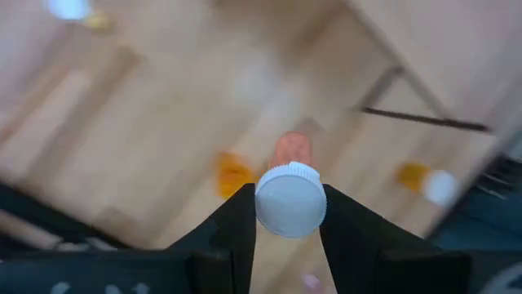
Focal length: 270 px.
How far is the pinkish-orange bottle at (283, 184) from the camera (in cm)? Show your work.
Actual span ≈ 2.3 cm
Endpoints: (256, 184), (321, 184)
Span in the image = 321 − 256 = 65 px
Distance = focal length × actual span / span in the image = 270 × 2.3 / 65 = 9.6 cm
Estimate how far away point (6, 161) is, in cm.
28.8
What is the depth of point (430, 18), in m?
0.209
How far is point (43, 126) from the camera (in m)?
0.289
